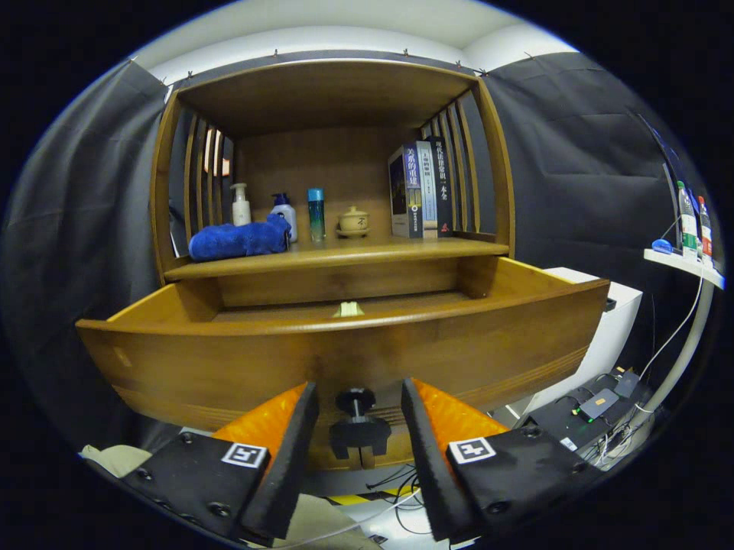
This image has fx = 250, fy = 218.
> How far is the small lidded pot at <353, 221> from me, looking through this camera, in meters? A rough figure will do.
about 0.59 meters
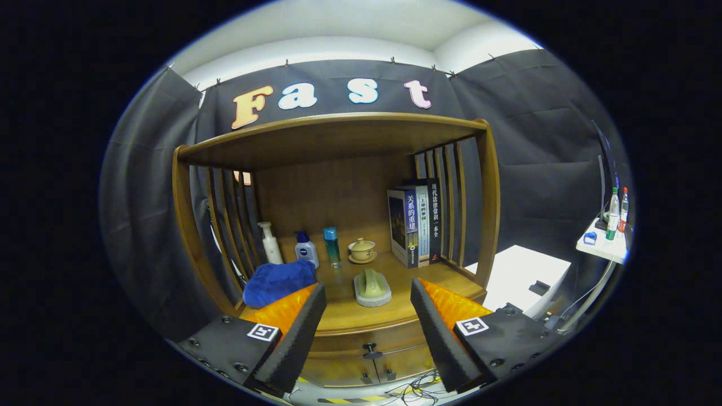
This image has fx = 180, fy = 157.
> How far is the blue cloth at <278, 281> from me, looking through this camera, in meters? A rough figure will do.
about 0.36 meters
